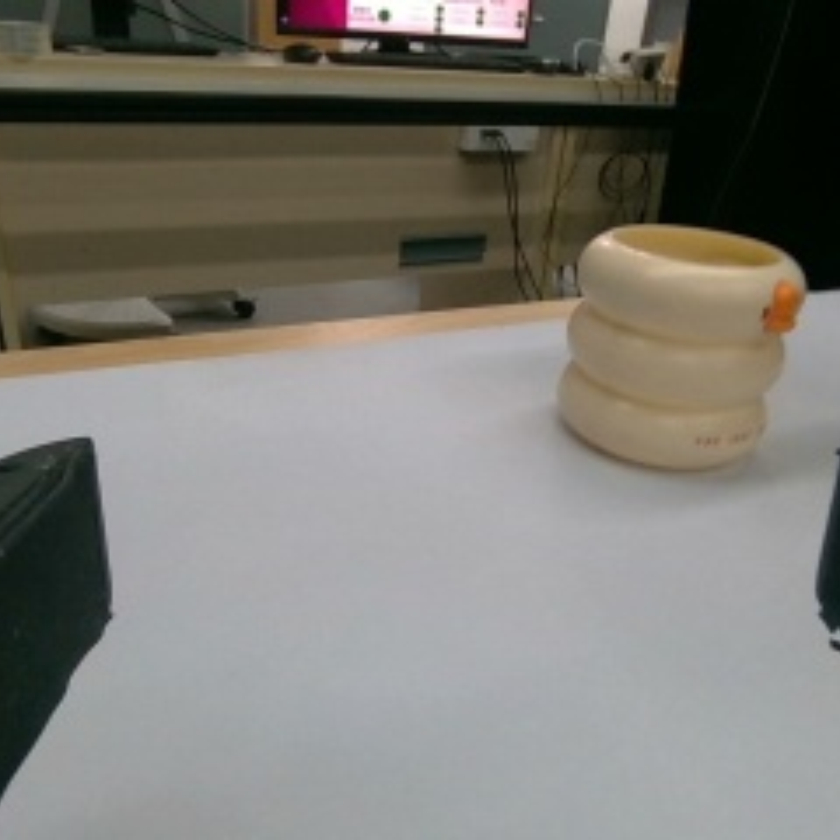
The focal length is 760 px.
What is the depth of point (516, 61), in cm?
177.2
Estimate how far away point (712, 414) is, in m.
0.351
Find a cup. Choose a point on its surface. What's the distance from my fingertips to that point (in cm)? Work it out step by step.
Where the fingertips would meet: at (444, 470), depth ≈ 11.4 cm
Cup: at (694, 288), depth ≈ 32.4 cm
Ahead = object depth − fingertip depth = 32.4 − 11.4 = 21.0 cm
Right of the fingertips ≈ 12.5 cm
Down from the fingertips ≈ -6.4 cm
Distance = √(ahead² + right² + down²) = √(21.0² + 12.5² + (-6.4)²) = 25.3 cm
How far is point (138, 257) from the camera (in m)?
1.448
